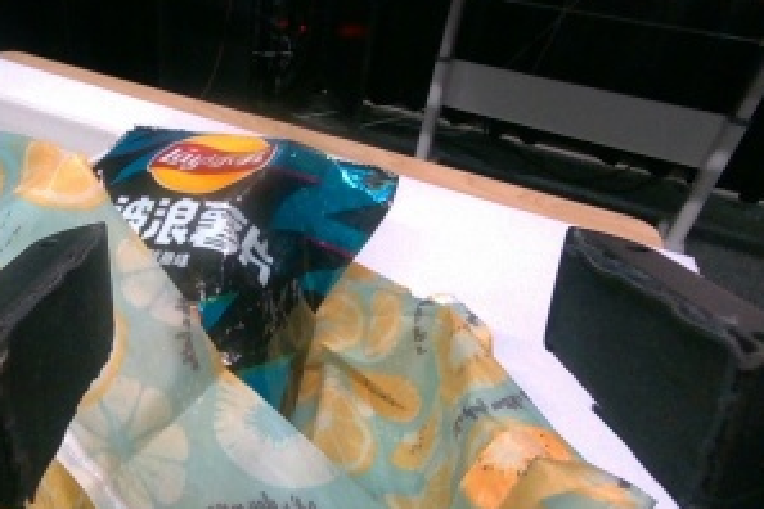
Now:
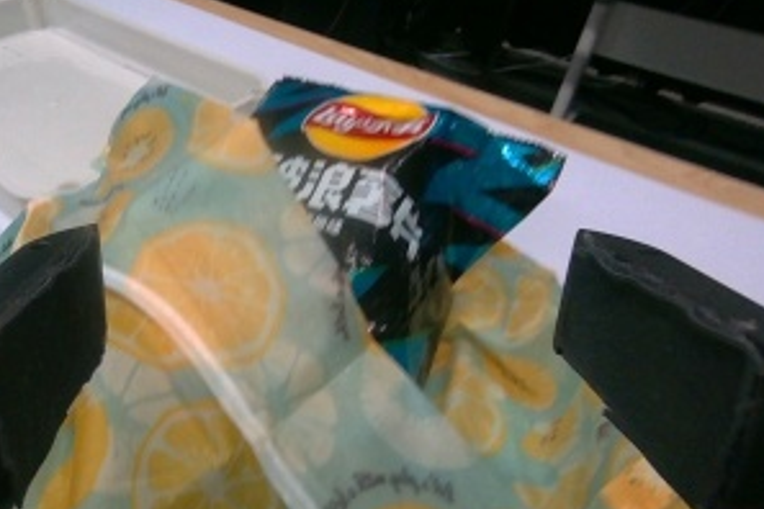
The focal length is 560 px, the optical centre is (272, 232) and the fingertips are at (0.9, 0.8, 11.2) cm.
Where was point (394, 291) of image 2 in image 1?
[247, 319]
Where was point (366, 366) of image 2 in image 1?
[219, 394]
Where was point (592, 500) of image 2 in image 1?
[455, 495]
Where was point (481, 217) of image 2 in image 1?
[331, 241]
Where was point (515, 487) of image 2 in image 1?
[386, 499]
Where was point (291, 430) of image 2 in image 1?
[137, 470]
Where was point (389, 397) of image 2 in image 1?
[245, 423]
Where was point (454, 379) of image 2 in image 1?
[322, 402]
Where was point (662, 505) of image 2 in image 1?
[511, 484]
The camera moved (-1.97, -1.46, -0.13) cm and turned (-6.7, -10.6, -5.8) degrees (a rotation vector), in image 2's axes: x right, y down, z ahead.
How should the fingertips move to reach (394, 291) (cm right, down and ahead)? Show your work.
Match in image 1: (247, 319)
Lens distortion: small
With the camera's turn undone = (247, 319) rotated by (6.7, 10.6, 5.8) degrees = (345, 255)
Disparity in x = 345 - 394 = -49 px
Pixels from centre = 345 - 272 = 73 px
Depth = (focal length * move right - pixels from centre * move ahead) / disparity = (560 * (-1.97) - 73 * (-0.13)) / (-49) = (-1103.2 - (-9.49)) / (-49) = -1093.71 / (-49) = 22.3 cm
Right of the camera = (x - centre x) * depth / focal length = (394 - 272) * 22.3 / 560 = 4.9 cm
Down from the camera = (y - centre y) * depth / focal length = (291 - 232) * 22.3 / 560 = 2.3 cm
From the fingertips = (right, down, depth) - fingertips = (4.9, 2.3, 22.3) - (0.9, 0.8, 11.2) = (4.0, 1.5, 11.1) cm
Between the fingers? no
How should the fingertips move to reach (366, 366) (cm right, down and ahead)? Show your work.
Match in image 1: (219, 394)
Lens distortion: small
With the camera's turn undone = (219, 394) rotated by (6.7, 10.6, 5.8) degrees = (310, 324)
Disparity in x = 310 - 366 = -56 px
Pixels from centre = 310 - 272 = 38 px
Depth = (focal length * move right - pixels from centre * move ahead) / disparity = (560 * (-1.97) - 38 * (-0.13)) / (-56) = (-1103.2 - (-4.94)) / (-56) = -1098.26 / (-56) = 19.6 cm
Right of the camera = (x - centre x) * depth / focal length = (366 - 272) * 19.6 / 560 = 3.3 cm
Down from the camera = (y - centre y) * depth / focal length = (366 - 232) * 19.6 / 560 = 4.7 cm
From the fingertips = (right, down, depth) - fingertips = (3.3, 4.7, 19.6) - (0.9, 0.8, 11.2) = (2.4, 3.9, 8.4) cm
Between the fingers? no
